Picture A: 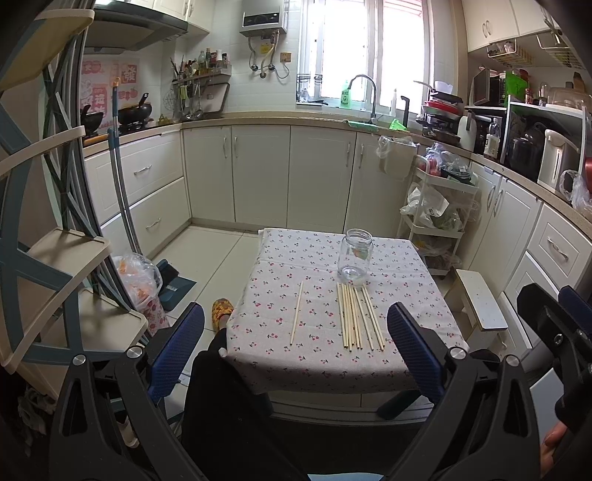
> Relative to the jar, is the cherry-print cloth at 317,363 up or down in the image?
Down.
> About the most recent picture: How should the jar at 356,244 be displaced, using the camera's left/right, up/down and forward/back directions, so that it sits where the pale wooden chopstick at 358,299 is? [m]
Right by 0.005m, down by 0.132m, back by 0.014m.
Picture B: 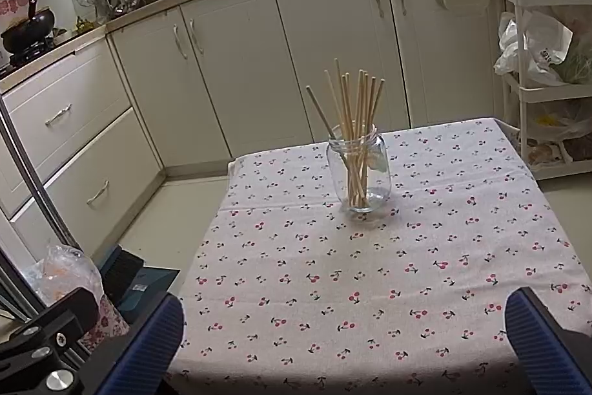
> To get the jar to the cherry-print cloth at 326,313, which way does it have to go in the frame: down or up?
Down.
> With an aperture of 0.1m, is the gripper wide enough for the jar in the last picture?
Yep.
